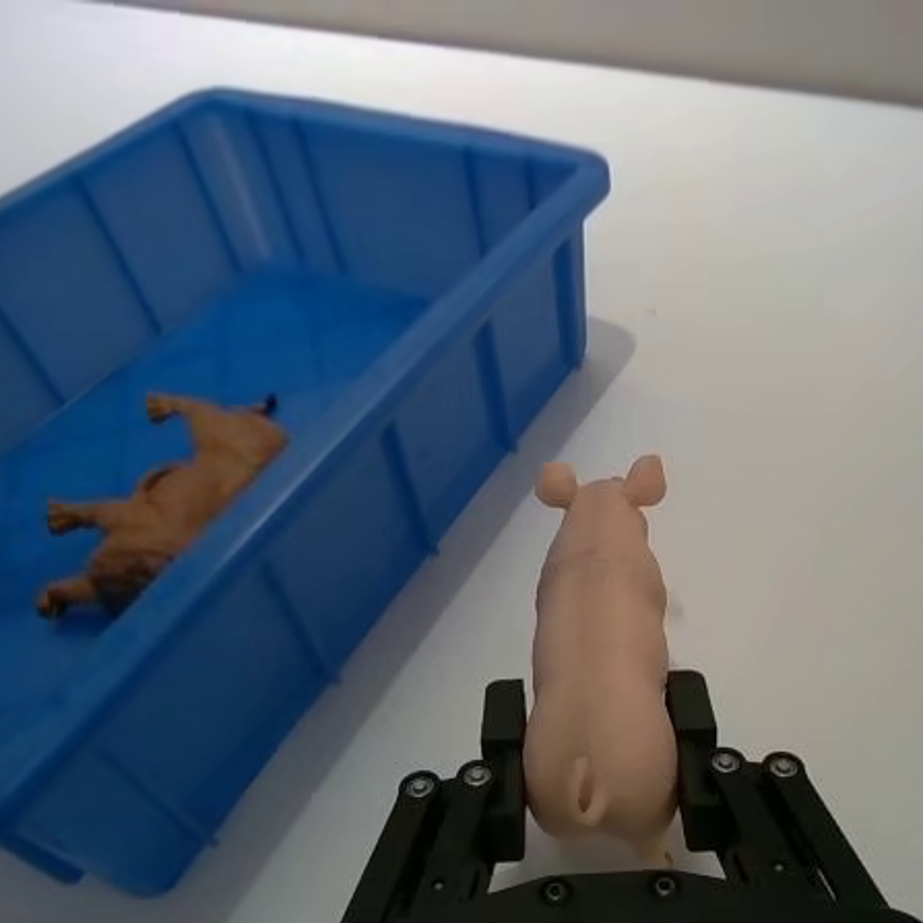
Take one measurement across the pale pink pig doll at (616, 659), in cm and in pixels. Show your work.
Actual size ≈ 2.7 cm
Opposite edges: (533, 659), (667, 659)
Size in the image = 667 - 533 = 134 px
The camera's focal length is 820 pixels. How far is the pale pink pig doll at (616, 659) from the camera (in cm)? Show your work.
Depth = focal length × actual size / size in the image = 820 × 2.7 / 134 = 16.5 cm
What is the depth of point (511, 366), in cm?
25.1
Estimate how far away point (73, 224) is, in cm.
27.6
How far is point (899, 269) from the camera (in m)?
0.330
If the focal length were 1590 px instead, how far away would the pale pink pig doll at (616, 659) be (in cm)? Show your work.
Depth = focal length × actual size / size in the image = 1590 × 2.7 / 134 = 32.0 cm
